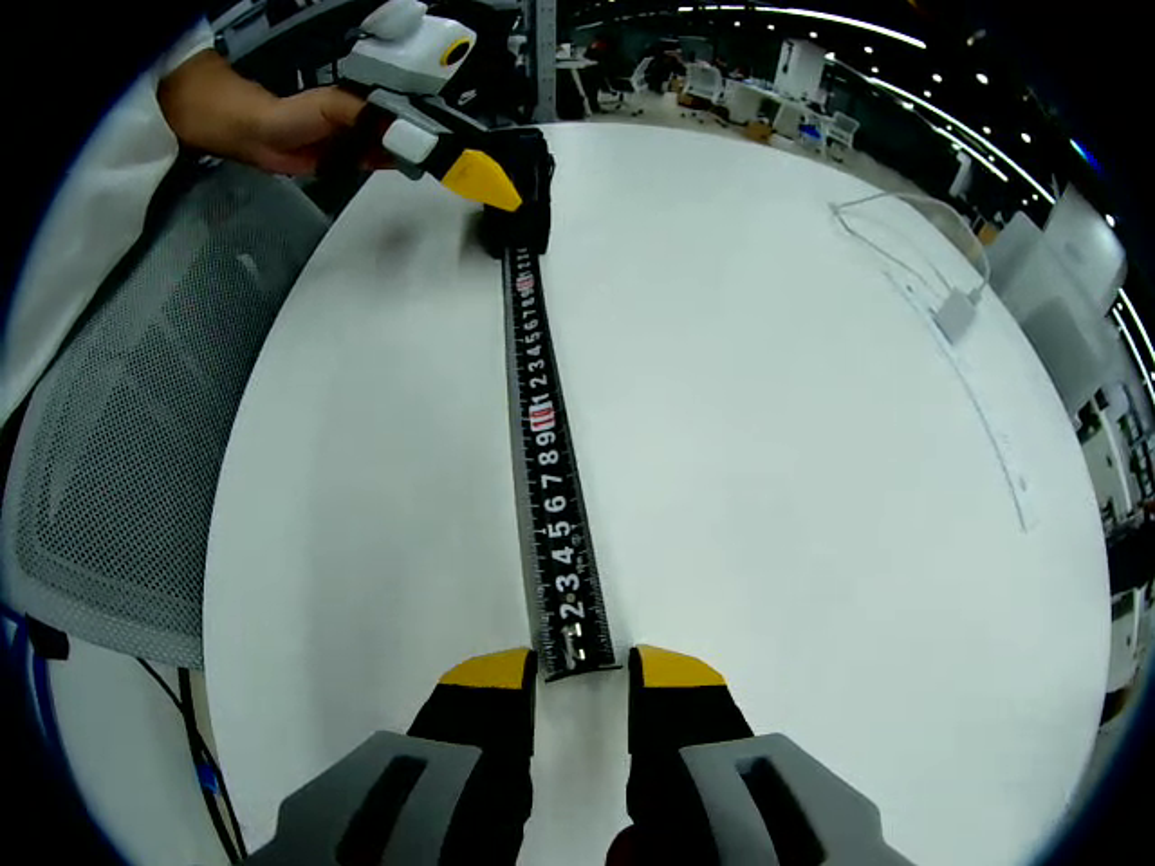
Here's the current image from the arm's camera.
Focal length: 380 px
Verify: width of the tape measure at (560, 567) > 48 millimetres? no
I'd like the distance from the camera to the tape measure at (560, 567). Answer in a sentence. Seen from the camera, the tape measure at (560, 567) lies at a depth of 0.131 metres.
